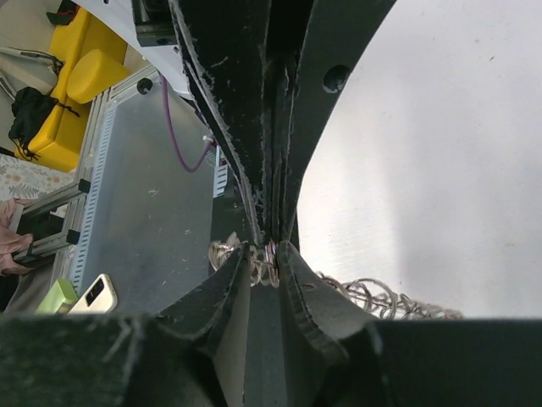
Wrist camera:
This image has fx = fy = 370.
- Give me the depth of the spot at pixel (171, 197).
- Approximately 658 millimetres.
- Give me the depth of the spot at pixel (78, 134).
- Approximately 2226 millimetres.
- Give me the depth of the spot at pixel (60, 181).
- Approximately 2331 millimetres.
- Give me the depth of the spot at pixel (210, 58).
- Approximately 89 millimetres.
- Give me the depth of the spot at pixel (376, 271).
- Approximately 411 millimetres.
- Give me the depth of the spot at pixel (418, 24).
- Approximately 510 millimetres.
